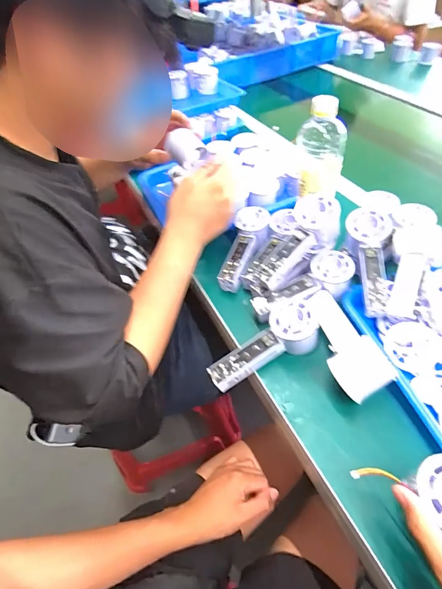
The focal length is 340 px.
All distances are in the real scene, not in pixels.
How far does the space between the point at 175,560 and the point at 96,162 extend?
2.038 ft

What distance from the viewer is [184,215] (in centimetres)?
48.6

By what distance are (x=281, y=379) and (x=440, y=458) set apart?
191 millimetres

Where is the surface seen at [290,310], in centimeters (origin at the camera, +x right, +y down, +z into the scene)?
(9.0, 1.8, 43.0)

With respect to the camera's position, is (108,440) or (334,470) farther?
(108,440)

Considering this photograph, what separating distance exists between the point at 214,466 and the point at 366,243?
413mm

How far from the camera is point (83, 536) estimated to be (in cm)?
41.8

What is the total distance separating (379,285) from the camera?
0.44 meters

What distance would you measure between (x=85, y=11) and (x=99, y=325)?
29.1cm

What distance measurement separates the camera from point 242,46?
1.15 metres

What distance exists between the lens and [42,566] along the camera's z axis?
379mm

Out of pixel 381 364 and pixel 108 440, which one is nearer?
pixel 381 364

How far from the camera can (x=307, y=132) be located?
19.70 inches

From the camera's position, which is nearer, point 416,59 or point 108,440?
point 108,440

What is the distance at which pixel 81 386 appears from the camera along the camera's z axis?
372mm

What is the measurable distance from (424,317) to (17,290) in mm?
457

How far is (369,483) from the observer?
35.3 cm

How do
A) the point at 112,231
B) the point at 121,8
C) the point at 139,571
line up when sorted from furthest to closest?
the point at 112,231, the point at 139,571, the point at 121,8

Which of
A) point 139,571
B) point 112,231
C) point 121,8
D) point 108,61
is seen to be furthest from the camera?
point 112,231

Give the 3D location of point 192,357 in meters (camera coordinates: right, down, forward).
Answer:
(-0.049, 0.110, 0.624)

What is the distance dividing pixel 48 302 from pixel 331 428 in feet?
1.09

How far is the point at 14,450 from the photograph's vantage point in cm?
146.5

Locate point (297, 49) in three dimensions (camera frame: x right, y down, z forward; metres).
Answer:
(0.257, -0.821, 1.080)
